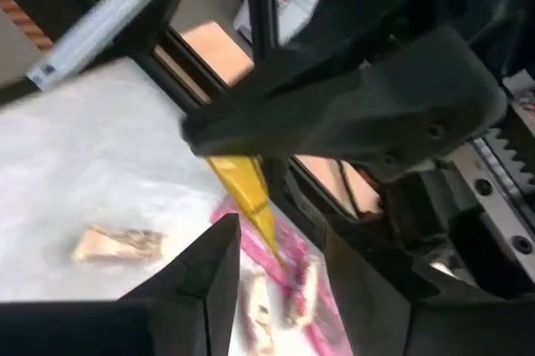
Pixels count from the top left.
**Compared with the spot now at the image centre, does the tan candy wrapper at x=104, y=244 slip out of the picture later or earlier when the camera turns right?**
earlier

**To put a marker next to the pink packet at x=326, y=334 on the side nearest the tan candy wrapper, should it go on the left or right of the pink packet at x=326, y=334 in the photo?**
left

